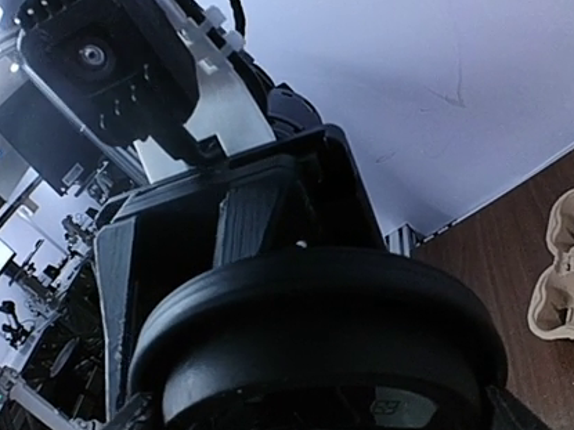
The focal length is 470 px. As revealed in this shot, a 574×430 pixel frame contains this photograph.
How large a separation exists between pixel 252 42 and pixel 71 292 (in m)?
3.237

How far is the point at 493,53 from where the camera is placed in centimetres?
61.9

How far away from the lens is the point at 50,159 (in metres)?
0.866

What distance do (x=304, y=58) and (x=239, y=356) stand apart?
25.50 inches

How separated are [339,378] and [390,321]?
1.5 cm

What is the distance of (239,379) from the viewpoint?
79 millimetres

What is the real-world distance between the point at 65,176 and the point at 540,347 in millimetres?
876

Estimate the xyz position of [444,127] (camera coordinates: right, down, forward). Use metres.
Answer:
(0.250, -0.136, 0.707)

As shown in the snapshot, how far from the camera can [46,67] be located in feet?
0.375

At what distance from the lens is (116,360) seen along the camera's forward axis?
117 millimetres

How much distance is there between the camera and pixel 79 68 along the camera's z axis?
11.7cm

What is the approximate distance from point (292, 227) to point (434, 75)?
1.993ft

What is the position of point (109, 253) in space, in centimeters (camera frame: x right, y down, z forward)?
(-5.7, 1.3, 14.5)

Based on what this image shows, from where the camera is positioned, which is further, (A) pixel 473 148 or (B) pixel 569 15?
(A) pixel 473 148

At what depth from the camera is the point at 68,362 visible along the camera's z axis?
2.967 meters

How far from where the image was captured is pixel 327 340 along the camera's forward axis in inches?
3.15

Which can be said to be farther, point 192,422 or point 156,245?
point 156,245

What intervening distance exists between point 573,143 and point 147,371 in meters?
0.789

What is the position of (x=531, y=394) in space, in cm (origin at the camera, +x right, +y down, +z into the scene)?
(26.4, 20.4, 44.4)

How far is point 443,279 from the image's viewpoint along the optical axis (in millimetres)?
88

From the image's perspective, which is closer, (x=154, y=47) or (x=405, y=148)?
(x=154, y=47)

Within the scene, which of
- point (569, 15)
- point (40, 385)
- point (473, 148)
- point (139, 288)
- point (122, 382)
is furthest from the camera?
point (40, 385)

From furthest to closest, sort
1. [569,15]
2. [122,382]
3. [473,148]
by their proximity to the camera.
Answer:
1. [473,148]
2. [569,15]
3. [122,382]
